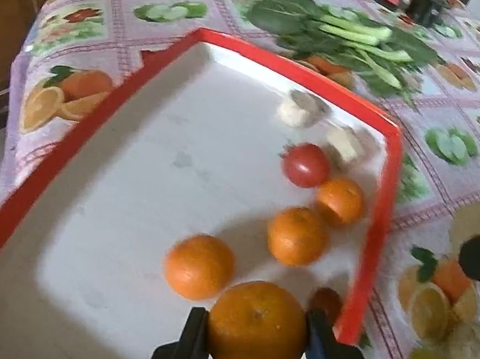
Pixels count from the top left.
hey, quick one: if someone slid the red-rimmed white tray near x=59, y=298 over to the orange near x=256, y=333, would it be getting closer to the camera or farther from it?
Closer
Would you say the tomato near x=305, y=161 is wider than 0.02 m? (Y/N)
Y
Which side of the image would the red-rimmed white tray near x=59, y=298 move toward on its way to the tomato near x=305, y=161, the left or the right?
Right
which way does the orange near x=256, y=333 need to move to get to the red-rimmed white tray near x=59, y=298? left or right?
Left
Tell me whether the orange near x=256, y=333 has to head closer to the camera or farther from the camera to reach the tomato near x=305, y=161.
Farther
